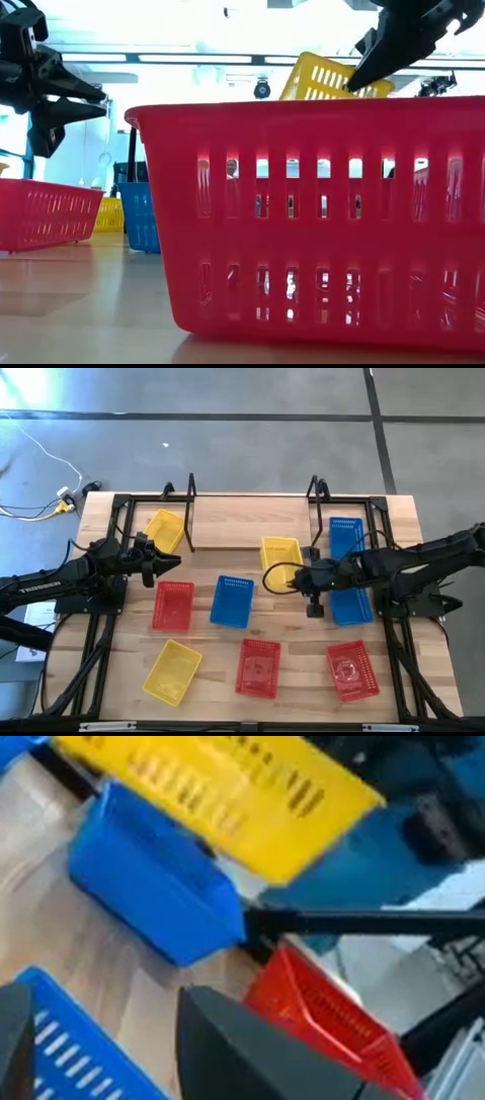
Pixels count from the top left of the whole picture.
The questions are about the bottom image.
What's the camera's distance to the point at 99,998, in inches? About 19.3 inches.
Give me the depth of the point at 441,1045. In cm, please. 82.3 centimeters, roughly.
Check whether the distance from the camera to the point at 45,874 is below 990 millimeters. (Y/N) Y
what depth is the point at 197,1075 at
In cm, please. Close to 9.5 centimeters.
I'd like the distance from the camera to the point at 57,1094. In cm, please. Approximately 35.0 centimeters.
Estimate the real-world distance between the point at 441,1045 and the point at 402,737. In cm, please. ~45.0 centimeters
